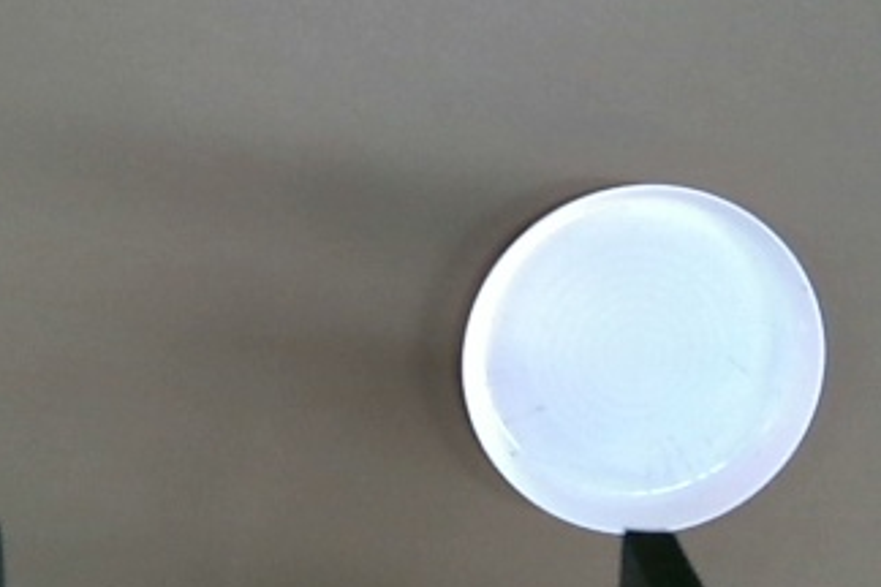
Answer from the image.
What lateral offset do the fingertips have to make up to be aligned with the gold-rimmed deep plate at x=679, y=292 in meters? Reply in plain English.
This photo doesn't show any gold-rimmed deep plate.

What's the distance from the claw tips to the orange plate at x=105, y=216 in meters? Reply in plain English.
I can't answer that: there isn't an orange plate in the photo.

